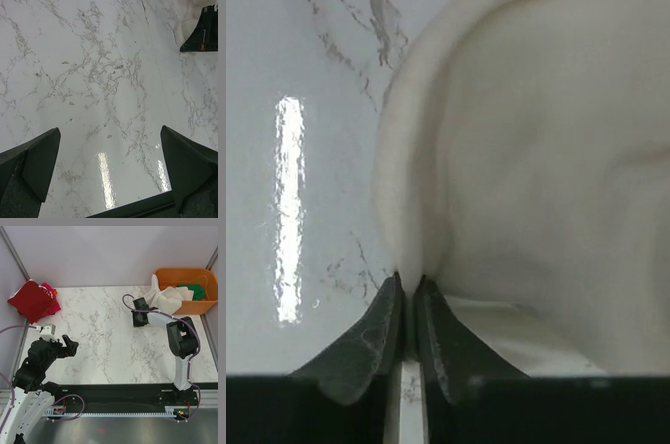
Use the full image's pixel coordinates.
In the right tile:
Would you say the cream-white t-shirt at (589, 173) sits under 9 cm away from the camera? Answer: Nope
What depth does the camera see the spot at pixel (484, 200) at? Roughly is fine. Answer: 14 cm
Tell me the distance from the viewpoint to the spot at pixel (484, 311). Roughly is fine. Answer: 15 cm
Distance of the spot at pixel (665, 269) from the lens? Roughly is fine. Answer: 15 cm
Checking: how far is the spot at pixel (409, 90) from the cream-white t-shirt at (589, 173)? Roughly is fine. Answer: 6 cm
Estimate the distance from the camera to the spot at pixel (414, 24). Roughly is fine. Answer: 13 cm
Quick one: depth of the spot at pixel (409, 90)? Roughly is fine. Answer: 13 cm
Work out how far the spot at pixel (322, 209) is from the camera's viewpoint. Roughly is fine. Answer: 15 cm
